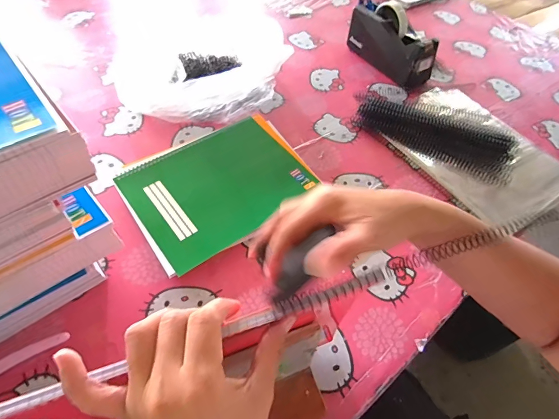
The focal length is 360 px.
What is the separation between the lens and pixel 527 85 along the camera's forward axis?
0.767 meters

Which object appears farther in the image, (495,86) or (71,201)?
(495,86)

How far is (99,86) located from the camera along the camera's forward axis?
0.695 metres

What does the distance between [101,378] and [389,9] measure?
30.91 inches

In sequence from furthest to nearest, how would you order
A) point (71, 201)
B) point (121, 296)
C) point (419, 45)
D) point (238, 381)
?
point (419, 45)
point (121, 296)
point (71, 201)
point (238, 381)

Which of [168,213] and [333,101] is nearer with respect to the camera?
[168,213]

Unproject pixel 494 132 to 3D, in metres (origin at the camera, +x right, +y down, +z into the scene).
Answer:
(0.392, -0.141, 0.629)

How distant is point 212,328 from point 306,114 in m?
0.536

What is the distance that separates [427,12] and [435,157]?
0.561 meters

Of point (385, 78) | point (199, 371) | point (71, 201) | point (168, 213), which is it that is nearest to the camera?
point (199, 371)

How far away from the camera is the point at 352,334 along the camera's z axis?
17.12 inches

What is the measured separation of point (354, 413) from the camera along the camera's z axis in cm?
38.7

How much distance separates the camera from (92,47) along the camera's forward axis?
2.621 ft

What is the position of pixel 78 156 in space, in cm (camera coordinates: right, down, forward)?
(-17.1, -4.6, 30.9)

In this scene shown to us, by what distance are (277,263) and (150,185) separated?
1.079ft

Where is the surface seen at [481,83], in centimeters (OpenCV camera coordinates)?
(44.8, -28.0, 76.5)

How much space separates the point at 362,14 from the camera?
2.470 ft

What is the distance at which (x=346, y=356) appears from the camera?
420mm

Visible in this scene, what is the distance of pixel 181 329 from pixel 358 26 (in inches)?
30.43

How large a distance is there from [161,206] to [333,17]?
28.03 inches

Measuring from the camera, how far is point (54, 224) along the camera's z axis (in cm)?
34.7

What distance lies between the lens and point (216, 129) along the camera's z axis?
0.642m

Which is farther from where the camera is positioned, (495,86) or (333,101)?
(495,86)
